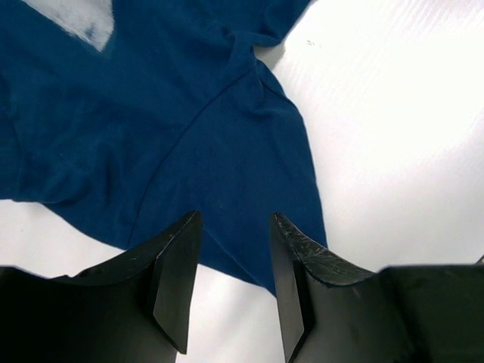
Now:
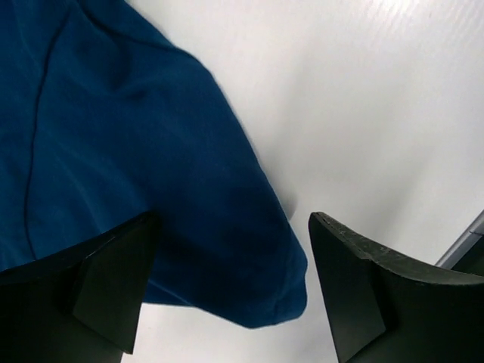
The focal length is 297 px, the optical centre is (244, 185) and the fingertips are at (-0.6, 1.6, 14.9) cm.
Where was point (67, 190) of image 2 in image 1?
[187, 168]
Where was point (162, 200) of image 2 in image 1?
[249, 187]
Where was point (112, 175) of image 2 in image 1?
[224, 162]
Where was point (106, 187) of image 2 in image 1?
[215, 170]
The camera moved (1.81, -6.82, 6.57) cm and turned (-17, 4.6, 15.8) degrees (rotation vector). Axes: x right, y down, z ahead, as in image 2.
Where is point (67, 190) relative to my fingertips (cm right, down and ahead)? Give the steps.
In image 1: (187, 168)
Lens distortion: small
With the camera's turn undone = (187, 168) rotated by (17, -4.6, -15.8) degrees = (143, 97)
Shift in y = 97 - 190 = -93 px
Pixels from centre = 97 - 185 = -88 px
Depth = (focal length * move down - pixels from centre * move ahead) / shift = (297 * (-6.82) - (-88) * 6.57) / (-93) = (-2025.54 - (-578.16)) / (-93) = -1447.38 / (-93) = 15.6 cm
Right of the camera = (x - centre x) * depth / focal length = (67 - 244) * 15.6 / 297 = -9.3 cm
Down from the camera = (y - centre y) * depth / focal length = (190 - 185) * 15.6 / 297 = 0.3 cm
Offset = (right, down, depth) - fingertips = (-9.3, 0.3, 15.6) - (-0.6, 1.6, 14.9) = (-8.7, -1.3, 0.7) cm
Would closing now pinch that exact spot? no
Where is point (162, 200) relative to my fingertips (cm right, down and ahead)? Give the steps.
In image 1: (249, 187)
Lens distortion: small
With the camera's turn undone = (249, 187) rotated by (17, -4.6, -15.8) degrees = (213, 99)
Shift in y = 99 - 200 = -101 px
Pixels from centre = 99 - 185 = -86 px
Depth = (focal length * move down - pixels from centre * move ahead) / shift = (297 * (-6.82) - (-86) * 6.57) / (-101) = (-2025.54 - (-565.02)) / (-101) = -1460.52 / (-101) = 14.5 cm
Right of the camera = (x - centre x) * depth / focal length = (162 - 244) * 14.5 / 297 = -4.0 cm
Down from the camera = (y - centre y) * depth / focal length = (200 - 185) * 14.5 / 297 = 0.7 cm
Offset = (right, down, depth) - fingertips = (-4.0, 0.7, 14.5) - (-0.6, 1.6, 14.9) = (-3.4, -0.9, -0.4) cm
Would closing now pinch that exact spot? maybe
